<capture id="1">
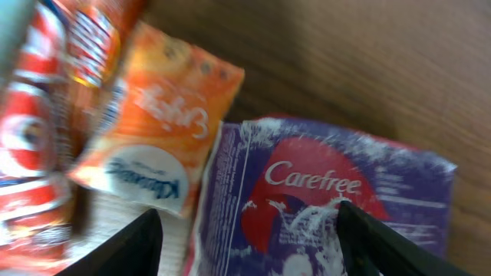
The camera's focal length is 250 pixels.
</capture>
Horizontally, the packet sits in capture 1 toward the left.
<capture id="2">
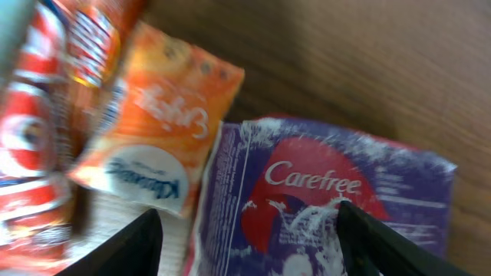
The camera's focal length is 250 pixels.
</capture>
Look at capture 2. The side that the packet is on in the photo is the left.
